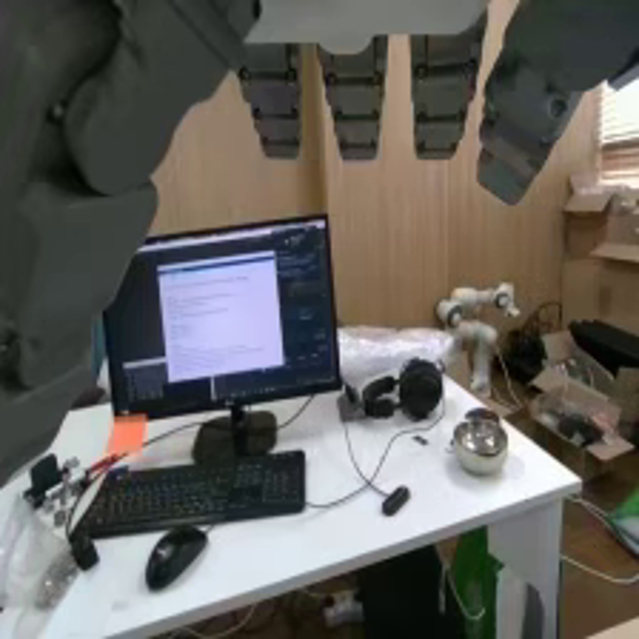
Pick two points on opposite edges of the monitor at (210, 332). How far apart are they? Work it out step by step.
Real size ≈ 53.2 cm
Opposite edges: (106, 341), (333, 323)
Apparent size = √((333 - 106)² + (341 - 323)²) = 228 px
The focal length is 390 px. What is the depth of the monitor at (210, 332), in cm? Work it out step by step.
Depth = focal length × real size / apparent size = 390 × 53.2 / 228 = 91.0 cm
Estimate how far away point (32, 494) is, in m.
0.82
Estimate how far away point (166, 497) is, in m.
0.79
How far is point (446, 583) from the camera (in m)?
0.91
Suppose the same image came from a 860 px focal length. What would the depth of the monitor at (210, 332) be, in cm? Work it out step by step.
Depth = focal length × real size / apparent size = 860 × 53.2 / 228 = 200.7 cm
